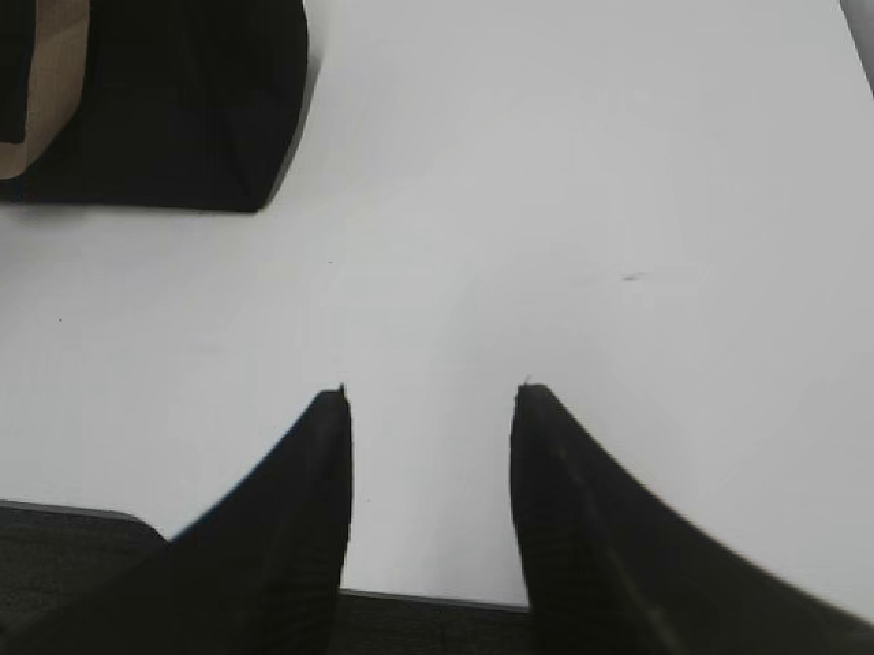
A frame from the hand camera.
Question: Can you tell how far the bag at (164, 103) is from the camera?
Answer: 13.7 in.

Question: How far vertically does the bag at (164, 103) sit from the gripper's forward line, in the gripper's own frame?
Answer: 0.9 in up.

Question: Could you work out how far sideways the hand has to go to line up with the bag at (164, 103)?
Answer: 5.3 in to the left.

